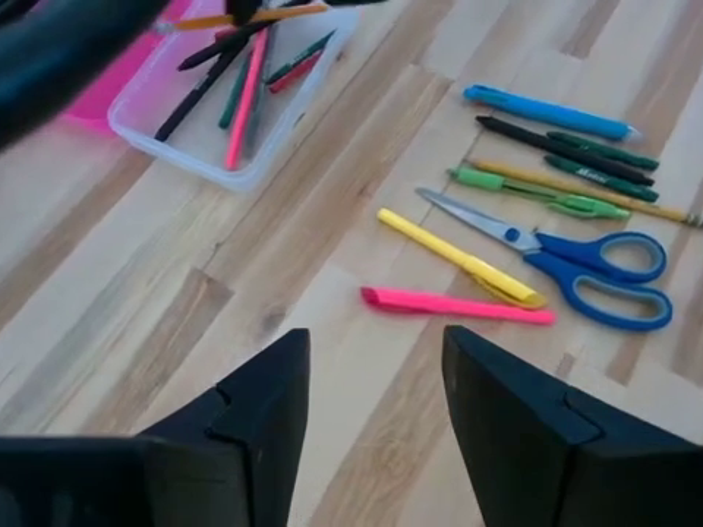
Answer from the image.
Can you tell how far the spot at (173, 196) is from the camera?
38.3cm
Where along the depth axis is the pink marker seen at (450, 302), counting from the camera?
34.0cm
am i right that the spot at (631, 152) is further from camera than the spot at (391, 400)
yes
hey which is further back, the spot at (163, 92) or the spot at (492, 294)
the spot at (163, 92)
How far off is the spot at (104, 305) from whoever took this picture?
34.9cm
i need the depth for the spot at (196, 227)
37.3cm
